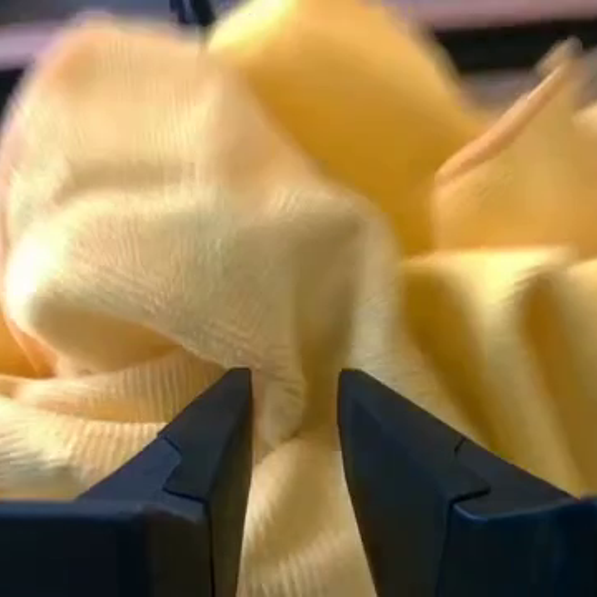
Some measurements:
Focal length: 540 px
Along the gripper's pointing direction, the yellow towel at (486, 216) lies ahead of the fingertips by 2 inches.
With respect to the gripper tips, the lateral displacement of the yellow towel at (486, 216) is 2 inches right.
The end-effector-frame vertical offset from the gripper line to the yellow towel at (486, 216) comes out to 1 inch up.
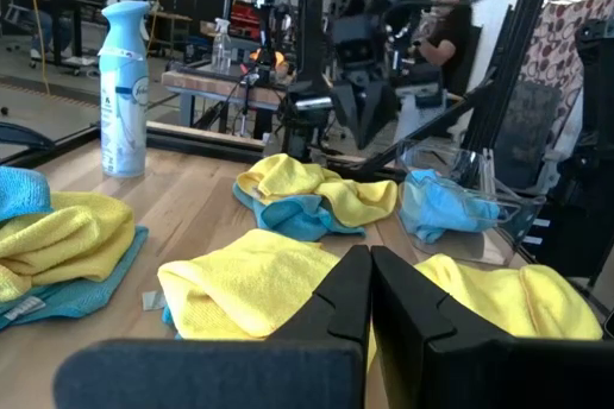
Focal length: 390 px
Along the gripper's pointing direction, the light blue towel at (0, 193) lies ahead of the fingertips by 8 inches.
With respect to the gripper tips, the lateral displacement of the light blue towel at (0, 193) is 12 inches left.
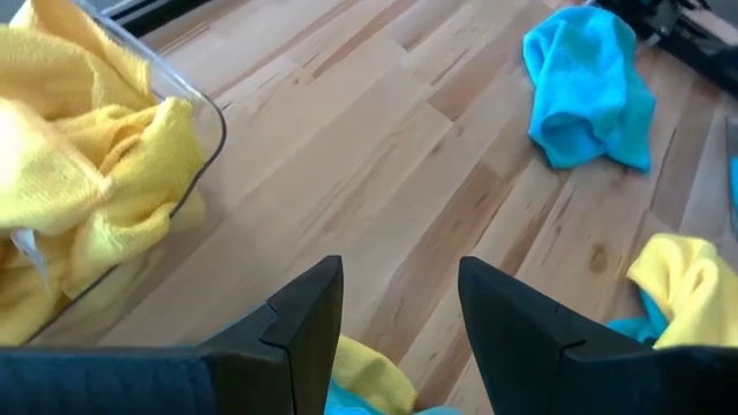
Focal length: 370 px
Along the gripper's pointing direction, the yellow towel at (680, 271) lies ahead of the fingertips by 8 inches.
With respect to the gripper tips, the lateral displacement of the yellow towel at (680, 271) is 10 inches right.
